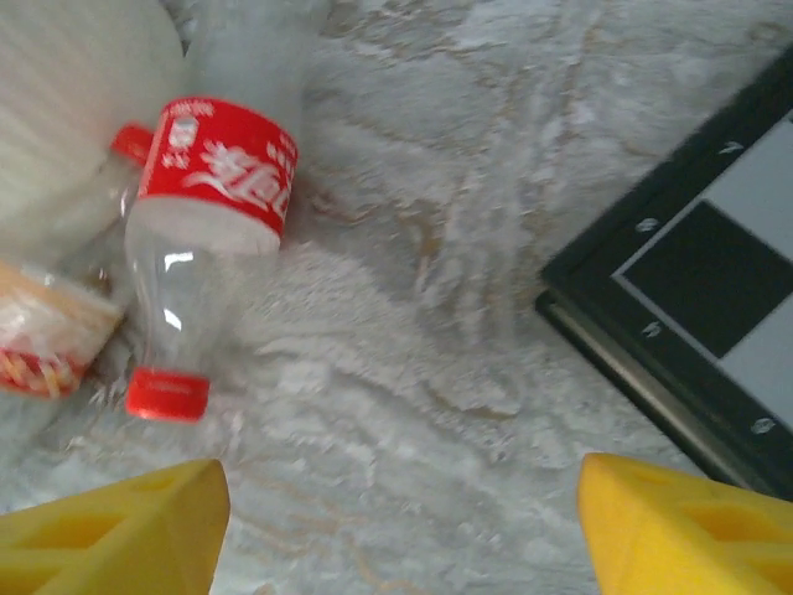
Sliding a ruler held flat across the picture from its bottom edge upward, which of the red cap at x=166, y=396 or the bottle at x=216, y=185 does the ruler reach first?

the red cap

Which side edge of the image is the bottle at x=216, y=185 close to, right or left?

left

